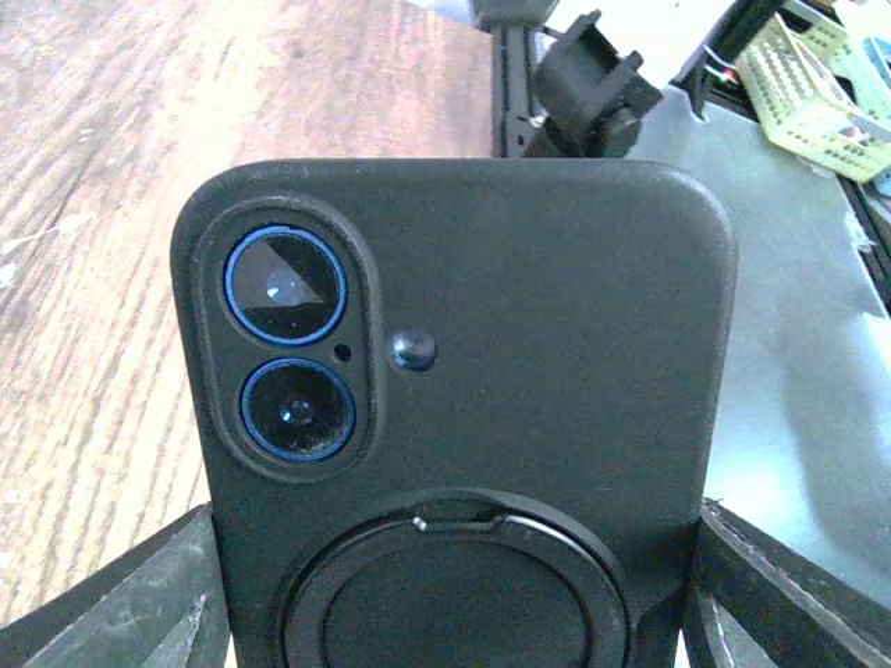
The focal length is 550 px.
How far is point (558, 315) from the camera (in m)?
0.071
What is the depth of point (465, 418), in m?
0.074
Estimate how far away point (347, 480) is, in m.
0.076
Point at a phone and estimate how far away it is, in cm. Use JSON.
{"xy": [455, 361], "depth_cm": 7.2}
